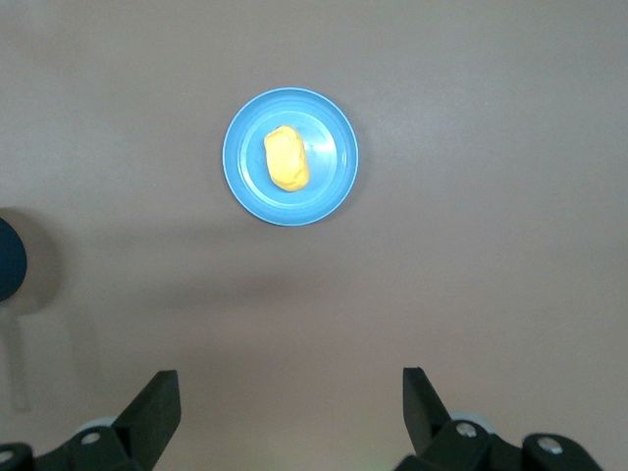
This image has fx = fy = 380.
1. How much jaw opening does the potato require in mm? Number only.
58
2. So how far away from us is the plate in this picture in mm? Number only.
569
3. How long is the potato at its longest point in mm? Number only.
90
